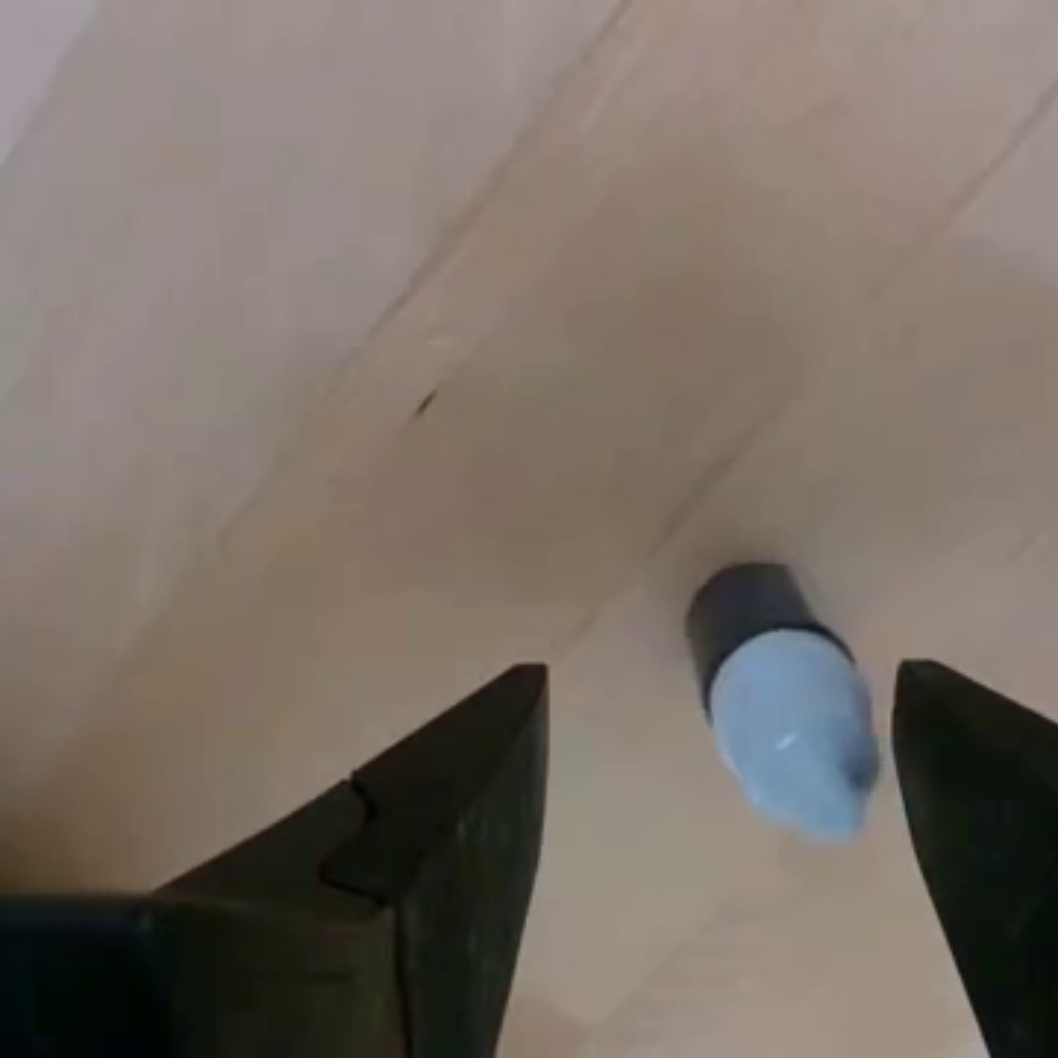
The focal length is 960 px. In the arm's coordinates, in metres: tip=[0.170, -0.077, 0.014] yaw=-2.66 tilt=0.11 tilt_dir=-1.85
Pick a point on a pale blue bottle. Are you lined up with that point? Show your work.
Pale blue bottle: at (783, 706)
Where the gripper would land: (666, 631)
Offset right in the image ≈ 0.010 m
Offset up in the image ≈ 0.002 m
Image right, in the arm's axes = (cos(yaw), sin(yaw)) = (cos(-2.66), sin(-2.66)) = (-0.886, -0.463)
Image up, in the arm's axes = (-sin(yaw), cos(yaw)) = (0.463, -0.886)
Move = offset right * image right + offset up * image up = 0.010 * (-0.886, -0.463) + 0.002 * (0.463, -0.886) = (-0.008, -0.006) m
Target = tip + move = (0.170, -0.077) + (-0.008, -0.006) = (0.162, -0.083) m
Distance to move = sqrt((-0.008)^2 + (-0.006)^2) = 0.010 m
Lined up (within 0.02 m)? 0.010 < 0.02, so yes
